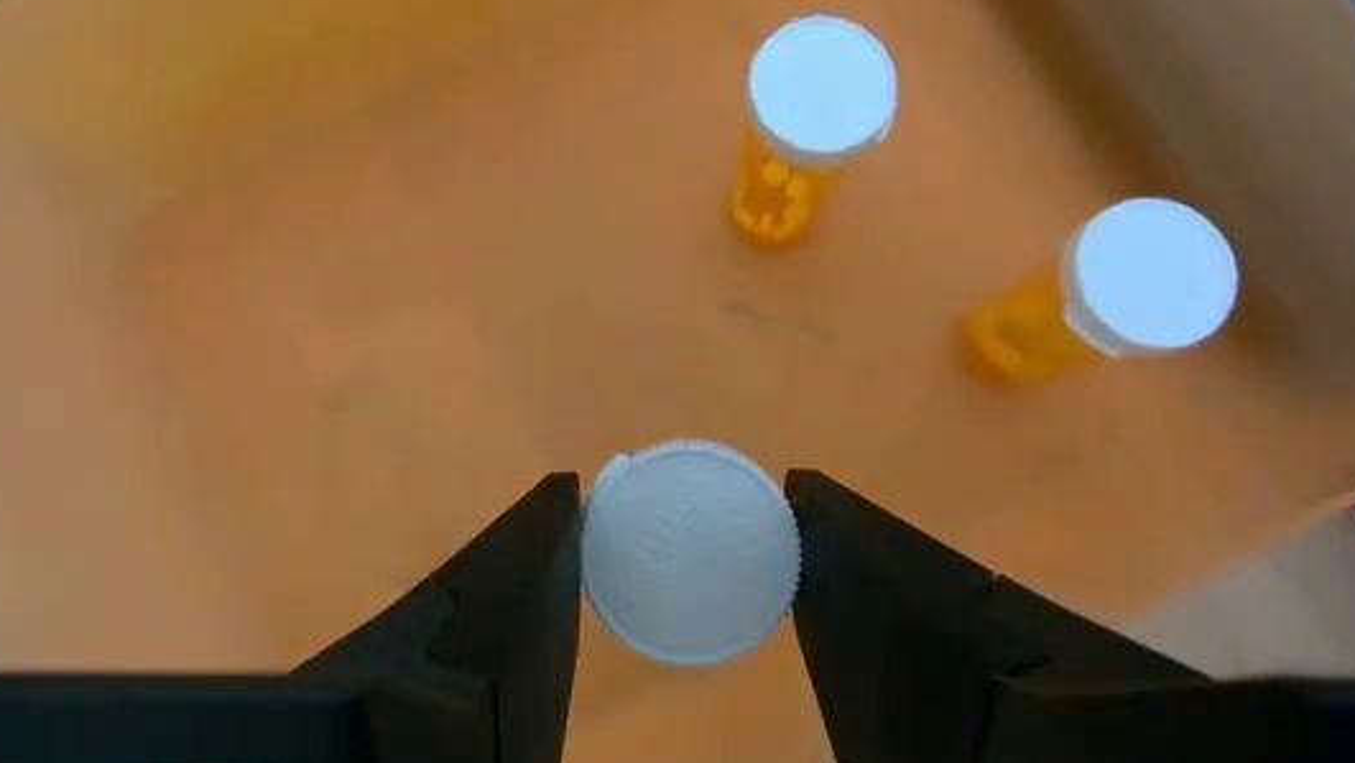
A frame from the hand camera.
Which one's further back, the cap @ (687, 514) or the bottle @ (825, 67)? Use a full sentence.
In terms of distance to the camera, between the cap @ (687, 514) and the bottle @ (825, 67) the larger belongs to the bottle.
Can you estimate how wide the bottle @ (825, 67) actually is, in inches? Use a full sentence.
The real-world width of the bottle @ (825, 67) is close to 0.9 inches.
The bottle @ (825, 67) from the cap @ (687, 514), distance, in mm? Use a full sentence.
The segment joining the bottle @ (825, 67) and the cap @ (687, 514) has a length of 89 millimeters.
